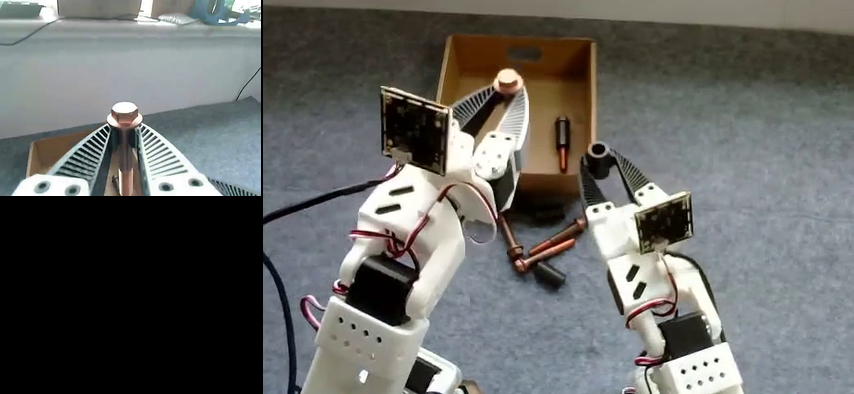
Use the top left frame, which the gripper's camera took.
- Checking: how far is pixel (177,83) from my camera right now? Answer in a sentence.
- The depth is 55.6 centimetres.
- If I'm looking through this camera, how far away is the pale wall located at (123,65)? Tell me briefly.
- 46.2 centimetres, roughly.
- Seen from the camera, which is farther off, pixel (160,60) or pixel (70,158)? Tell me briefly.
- Looks like pixel (160,60).
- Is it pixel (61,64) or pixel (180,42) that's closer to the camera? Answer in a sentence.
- It looks like pixel (61,64) is nearer.
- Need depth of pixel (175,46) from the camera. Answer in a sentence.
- I'd say 48.7 centimetres.
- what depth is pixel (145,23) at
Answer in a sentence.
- It's roughly 40.1 centimetres from the lens.
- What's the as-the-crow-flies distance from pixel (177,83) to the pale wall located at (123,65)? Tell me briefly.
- Roughly 19.2 centimetres.
